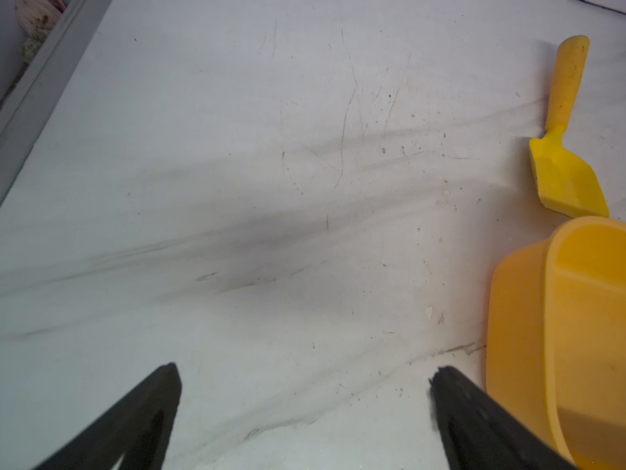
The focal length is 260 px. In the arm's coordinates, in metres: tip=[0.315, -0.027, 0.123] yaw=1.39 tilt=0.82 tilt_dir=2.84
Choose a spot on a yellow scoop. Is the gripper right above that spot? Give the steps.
Yellow scoop: at (570, 193)
Spot straight below the gripper: (292, 357)
Error right in the image ≈ 0.261 m
Error up in the image ≈ 0.131 m
Image right, in the arm's axes = (cos(yaw), sin(yaw)) = (cos(1.39), sin(1.39)) = (0.180, 0.984)
Image up, in the arm's axes = (-sin(yaw), cos(yaw)) = (-0.984, 0.180)
Move = error right × image right + error up × image up = 0.261 × (0.180, 0.984) + 0.131 × (-0.984, 0.180) = (-0.082, 0.280) m
Goal = tip + move = (0.315, -0.027) + (-0.082, 0.280) = (0.233, 0.253) m
Length of the move = √((-0.082)² + 0.280²) = 0.292 m
Lined up (within 0.02 m)? 0.292 ≥ 0.02, so no
